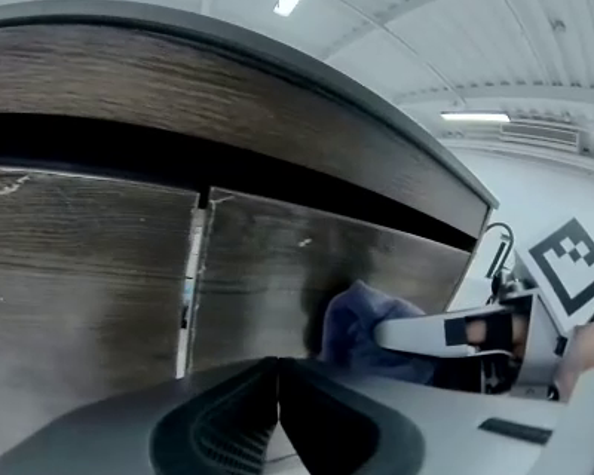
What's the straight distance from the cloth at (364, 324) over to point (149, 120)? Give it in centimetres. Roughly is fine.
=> 21 centimetres.
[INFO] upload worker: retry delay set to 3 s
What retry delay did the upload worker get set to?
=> The retry delay was set to 3 s.
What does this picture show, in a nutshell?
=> It shows a gripper holding a bluish-purple cloth against a dark wood-grain panel in a bright white room.
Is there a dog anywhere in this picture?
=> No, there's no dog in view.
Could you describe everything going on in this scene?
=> A dark wood-grain piece of furniture with flat panels fills much of the view, and a gripper is pressing a bluish-purple cloth against one of the panels. The dark jaws of another gripper show at the bottom edge. Behind it all is a bright white room with ceiling lights and a black-and-white square marker on the right.
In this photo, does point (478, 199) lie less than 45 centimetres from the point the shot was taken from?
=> Yes.
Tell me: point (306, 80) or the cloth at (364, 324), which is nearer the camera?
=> Point (306, 80).
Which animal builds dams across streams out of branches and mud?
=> The beaver
